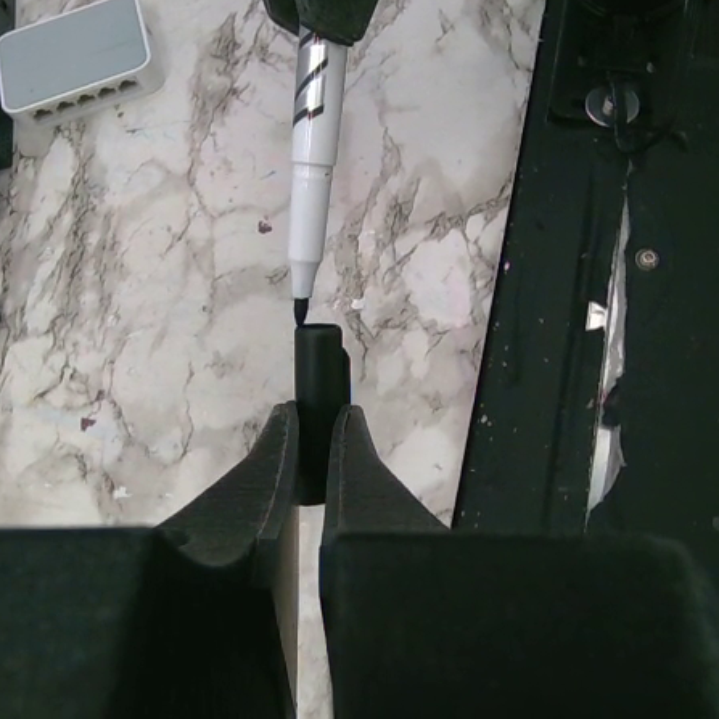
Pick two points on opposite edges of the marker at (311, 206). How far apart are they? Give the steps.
Real span ≈ 5.9 cm
Endpoints: (303, 322), (323, 38)
Span in pixels = √((323 − 303)² + (322 − 38)²) = 285 px
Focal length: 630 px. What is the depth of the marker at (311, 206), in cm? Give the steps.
Distance from the camera = focal length × real span / span in pixels = 630 × 5.9 / 285 = 13.0 cm
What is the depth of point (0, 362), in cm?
37.4
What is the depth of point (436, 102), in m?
0.39
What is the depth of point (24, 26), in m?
0.45
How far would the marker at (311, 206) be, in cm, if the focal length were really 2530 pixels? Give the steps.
Distance from the camera = focal length × real span / span in pixels = 2530 × 5.9 / 285 = 52.4 cm
